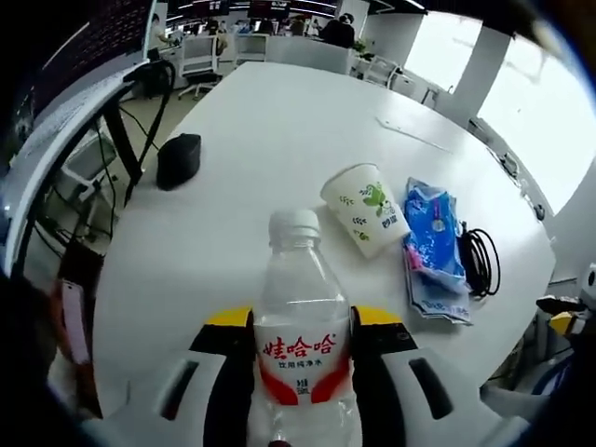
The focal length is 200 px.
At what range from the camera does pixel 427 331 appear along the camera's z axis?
157mm

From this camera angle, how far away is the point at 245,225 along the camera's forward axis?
0.632ft

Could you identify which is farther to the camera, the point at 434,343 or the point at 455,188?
the point at 455,188

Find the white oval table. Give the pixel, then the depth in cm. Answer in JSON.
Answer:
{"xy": [251, 149], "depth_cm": 26.6}

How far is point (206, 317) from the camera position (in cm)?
13.5

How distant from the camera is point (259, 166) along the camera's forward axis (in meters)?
0.246

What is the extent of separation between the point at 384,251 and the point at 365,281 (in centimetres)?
4.6

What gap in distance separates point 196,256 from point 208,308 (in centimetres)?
5.1

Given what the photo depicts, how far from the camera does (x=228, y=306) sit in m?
0.145

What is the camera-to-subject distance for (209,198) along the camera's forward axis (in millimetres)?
203

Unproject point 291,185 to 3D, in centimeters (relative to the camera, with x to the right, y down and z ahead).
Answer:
(-1.5, -4.4, 23.6)

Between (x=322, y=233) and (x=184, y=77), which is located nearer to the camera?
(x=322, y=233)

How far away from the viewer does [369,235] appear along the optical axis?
0.167 m

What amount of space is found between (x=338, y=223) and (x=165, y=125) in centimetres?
224.4

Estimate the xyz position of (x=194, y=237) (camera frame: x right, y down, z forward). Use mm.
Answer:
(-109, 16, 173)

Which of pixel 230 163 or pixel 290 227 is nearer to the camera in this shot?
pixel 290 227

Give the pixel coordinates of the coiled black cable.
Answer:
(478, 261)

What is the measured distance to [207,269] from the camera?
0.521 feet

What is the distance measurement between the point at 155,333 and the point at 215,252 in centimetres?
9.9
